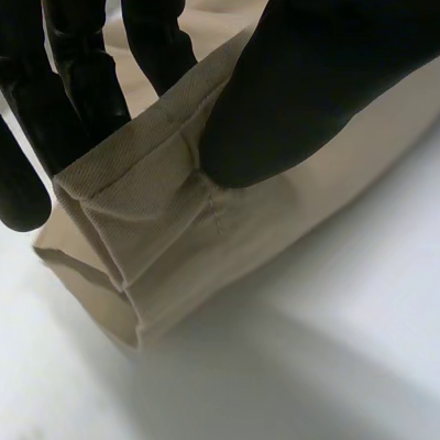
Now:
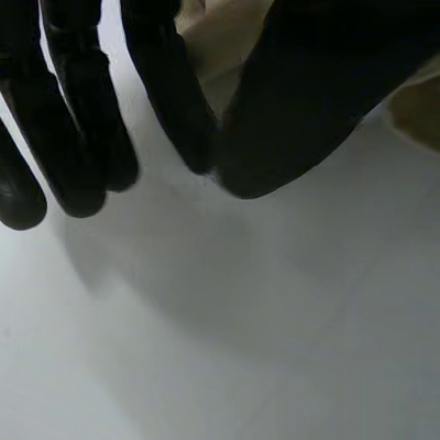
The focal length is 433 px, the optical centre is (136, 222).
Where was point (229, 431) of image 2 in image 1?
[9, 405]
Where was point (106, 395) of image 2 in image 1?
out of view
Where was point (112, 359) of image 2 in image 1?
out of view
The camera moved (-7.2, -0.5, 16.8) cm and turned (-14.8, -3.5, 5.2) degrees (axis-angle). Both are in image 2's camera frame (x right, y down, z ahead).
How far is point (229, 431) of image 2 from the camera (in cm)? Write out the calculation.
Match in image 1: (9, 405)
Lens distortion: small
Corrected for the turn = (9, 405) rotated by (14.8, 3.5, -5.2) degrees = (56, 291)
Parallax in x = 56 - 229 = -173 px
Pixels from centre = 56 - 136 = -80 px
Depth = (focal length * move right - pixels from centre * move ahead) / parallax = (433 * (-7.2) - (-80) * 16.8) / (-173) = (-3117.6 - (-1344)) / (-173) = -1773.6 / (-173) = 10.3 cm
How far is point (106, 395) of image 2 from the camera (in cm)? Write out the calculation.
Match in image 1: out of view, so can't triangulate
Depth by eye ≈ 12.8 cm
